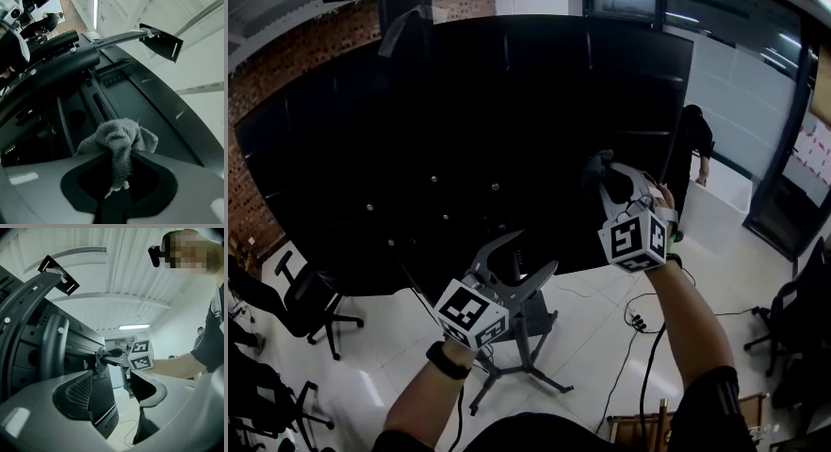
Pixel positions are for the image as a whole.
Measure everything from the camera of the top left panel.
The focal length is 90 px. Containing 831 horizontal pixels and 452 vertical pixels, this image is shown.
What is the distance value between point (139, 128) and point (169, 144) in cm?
13.4

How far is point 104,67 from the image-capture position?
0.895ft

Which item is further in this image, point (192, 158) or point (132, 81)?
point (132, 81)

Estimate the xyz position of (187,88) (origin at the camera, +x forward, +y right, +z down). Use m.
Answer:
(1.083, 1.127, -0.326)

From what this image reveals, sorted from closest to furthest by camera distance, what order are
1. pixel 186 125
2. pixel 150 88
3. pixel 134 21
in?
pixel 186 125, pixel 150 88, pixel 134 21

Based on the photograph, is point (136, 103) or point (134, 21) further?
point (134, 21)

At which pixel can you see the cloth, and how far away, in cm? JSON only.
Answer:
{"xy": [119, 138], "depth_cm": 9.9}

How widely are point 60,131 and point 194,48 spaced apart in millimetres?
1333

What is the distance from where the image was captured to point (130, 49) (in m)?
2.189

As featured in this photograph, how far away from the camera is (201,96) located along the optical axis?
98.7 cm

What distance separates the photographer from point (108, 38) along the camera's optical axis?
0.833ft

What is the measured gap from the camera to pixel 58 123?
5.85 inches

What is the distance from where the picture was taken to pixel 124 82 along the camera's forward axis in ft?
0.933

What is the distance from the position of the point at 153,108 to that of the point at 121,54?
31.1 centimetres

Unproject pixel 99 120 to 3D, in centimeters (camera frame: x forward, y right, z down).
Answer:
(14.2, -2.0, 1.3)

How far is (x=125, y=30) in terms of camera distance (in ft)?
5.454

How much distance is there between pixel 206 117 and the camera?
109.4 centimetres

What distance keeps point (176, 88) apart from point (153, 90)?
139.2cm
